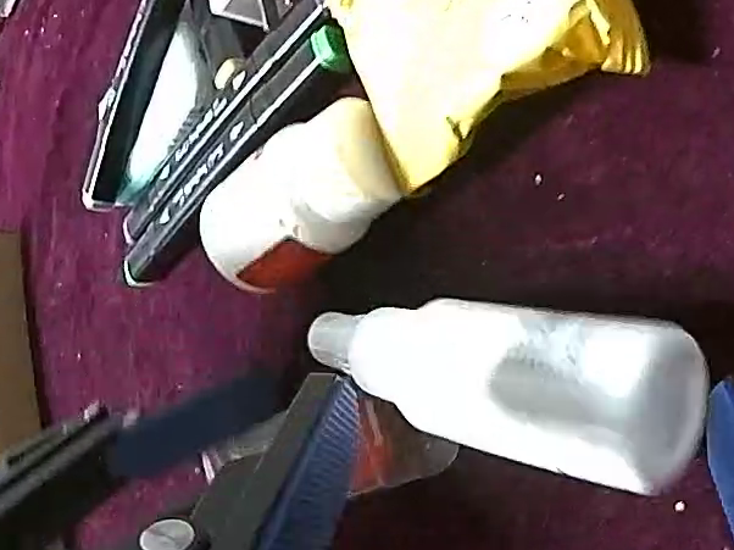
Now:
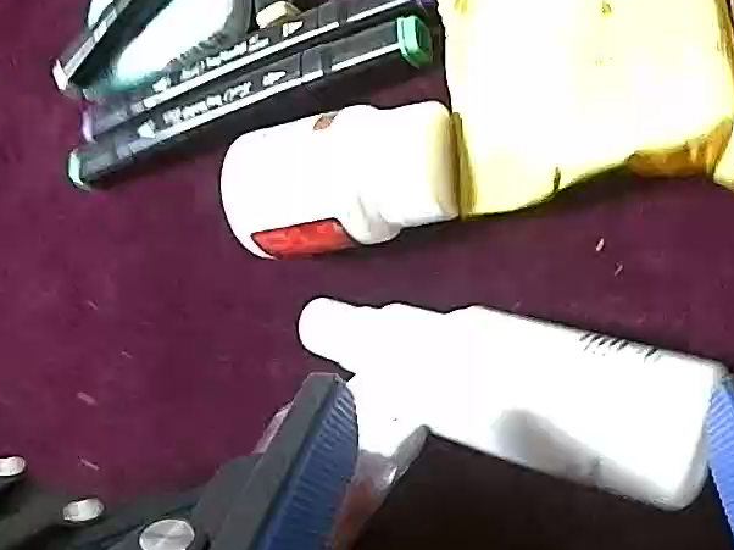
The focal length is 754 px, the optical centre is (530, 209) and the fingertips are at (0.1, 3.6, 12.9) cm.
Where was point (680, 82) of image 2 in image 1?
out of view
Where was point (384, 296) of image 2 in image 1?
[373, 300]
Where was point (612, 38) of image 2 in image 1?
out of view
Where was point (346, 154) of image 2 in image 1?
[281, 174]
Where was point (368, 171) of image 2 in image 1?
[300, 182]
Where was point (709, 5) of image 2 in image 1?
out of view
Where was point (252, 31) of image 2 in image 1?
[215, 95]
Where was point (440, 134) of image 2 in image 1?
[357, 126]
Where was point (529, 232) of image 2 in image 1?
[476, 188]
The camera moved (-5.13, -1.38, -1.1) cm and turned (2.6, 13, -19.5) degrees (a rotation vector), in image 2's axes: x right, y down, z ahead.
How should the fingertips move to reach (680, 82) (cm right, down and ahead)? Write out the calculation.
Same point in image 1: out of view, so can't triangulate
Estimated depth ≈ 15.8 cm
Right of the camera = (x − centre x) × depth ÷ focal length = (680 − 530) × 15.8 ÷ 754 = 3.1 cm
Down from the camera = (y − centre y) × depth ÷ focal length = (82 − 209) × 15.8 ÷ 754 = -2.7 cm
Offset = (right, down, depth) − fingertips = (3.1, -2.7, 15.8) − (0.1, 3.6, 12.9) = (3.0, -6.3, 2.9) cm
Between the fingers? no
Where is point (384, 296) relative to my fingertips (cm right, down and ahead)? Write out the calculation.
Same point in image 1: (373, 300)
Lens distortion: small
Without the rotation = (373, 300) rotated by (-2.6, -13, 19.5) degrees = (154, 250)
Shift in x = 154 − 384 = -230 px
Pixels from centre = 154 − 530 = -376 px
Depth = (focal length × move right − pixels from centre × move ahead) ÷ shift = (754 × (-5.13) − (-376) × (-1.1)) ÷ (-230) = (-3868.02 − 413.6) ÷ (-230) = -4281.62 ÷ (-230) = 18.6 cm
Right of the camera = (x − centre x) × depth ÷ focal length = (384 − 530) × 18.6 ÷ 754 = -3.6 cm
Down from the camera = (y − centre y) × depth ÷ focal length = (296 − 209) × 18.6 ÷ 754 = 2.1 cm
Offset = (right, down, depth) − fingertips = (-3.6, 2.1, 18.6) − (0.1, 3.6, 12.9) = (-3.7, -1.5, 5.7) cm
Between the fingers? no
